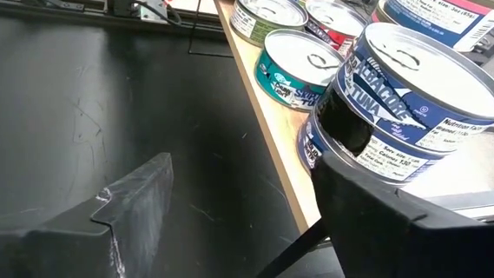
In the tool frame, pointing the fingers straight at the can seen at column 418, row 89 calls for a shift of 8.5 centimetres right and 2.1 centimetres up.
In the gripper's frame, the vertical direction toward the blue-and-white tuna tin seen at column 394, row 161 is down.
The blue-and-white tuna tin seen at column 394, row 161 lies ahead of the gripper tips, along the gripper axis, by 4.7 centimetres.
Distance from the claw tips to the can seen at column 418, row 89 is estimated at 9.5 centimetres.
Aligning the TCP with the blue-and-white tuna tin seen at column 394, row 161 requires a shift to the right.
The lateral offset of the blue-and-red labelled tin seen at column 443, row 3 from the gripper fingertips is 15.0 centimetres right.
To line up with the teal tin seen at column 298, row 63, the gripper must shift right.
